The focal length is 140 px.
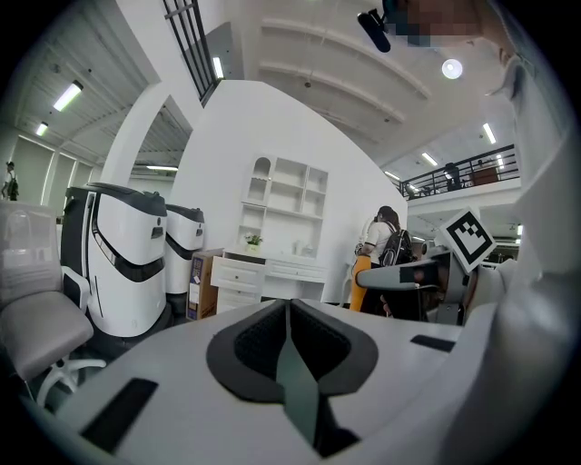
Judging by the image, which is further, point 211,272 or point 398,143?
point 398,143

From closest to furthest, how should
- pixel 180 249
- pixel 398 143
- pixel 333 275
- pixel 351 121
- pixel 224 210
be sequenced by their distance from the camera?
pixel 180 249 < pixel 224 210 < pixel 333 275 < pixel 351 121 < pixel 398 143

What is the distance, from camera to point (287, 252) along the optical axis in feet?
5.959

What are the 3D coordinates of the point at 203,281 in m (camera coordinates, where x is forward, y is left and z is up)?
(1.041, 0.730, -0.415)

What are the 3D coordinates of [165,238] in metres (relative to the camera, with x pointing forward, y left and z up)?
(0.984, 1.095, -0.047)

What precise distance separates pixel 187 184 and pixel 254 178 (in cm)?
102.3

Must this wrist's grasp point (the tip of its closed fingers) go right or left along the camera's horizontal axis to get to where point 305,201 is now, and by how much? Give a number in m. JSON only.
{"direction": "right", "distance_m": 0.226}

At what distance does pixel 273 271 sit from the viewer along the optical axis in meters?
1.194

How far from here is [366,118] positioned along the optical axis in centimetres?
302.7

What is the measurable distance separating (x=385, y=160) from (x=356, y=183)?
10.621 ft

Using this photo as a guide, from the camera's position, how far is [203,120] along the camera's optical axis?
163.2 cm

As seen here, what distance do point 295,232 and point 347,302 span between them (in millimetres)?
1364

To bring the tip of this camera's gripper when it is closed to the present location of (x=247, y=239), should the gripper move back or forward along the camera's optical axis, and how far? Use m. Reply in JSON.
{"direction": "forward", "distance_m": 1.144}

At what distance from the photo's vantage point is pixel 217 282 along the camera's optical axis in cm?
88.6

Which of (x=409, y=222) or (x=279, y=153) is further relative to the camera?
(x=409, y=222)

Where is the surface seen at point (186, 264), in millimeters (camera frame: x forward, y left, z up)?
(1100, 956, -298)

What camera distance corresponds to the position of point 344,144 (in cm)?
200.0

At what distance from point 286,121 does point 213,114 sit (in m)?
1.204

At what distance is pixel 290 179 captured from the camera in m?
1.823

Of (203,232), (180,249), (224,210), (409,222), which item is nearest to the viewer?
(180,249)

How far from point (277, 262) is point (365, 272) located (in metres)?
1.071

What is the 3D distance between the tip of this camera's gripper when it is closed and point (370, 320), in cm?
6.1

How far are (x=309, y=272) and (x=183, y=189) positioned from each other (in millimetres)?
1957

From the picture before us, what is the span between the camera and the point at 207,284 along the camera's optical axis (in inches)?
43.25

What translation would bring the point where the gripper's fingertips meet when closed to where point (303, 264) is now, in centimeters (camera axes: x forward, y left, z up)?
(113.0, -13.3, -23.9)

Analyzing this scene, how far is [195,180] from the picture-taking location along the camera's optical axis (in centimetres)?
162.4

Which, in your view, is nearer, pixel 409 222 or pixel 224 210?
pixel 224 210
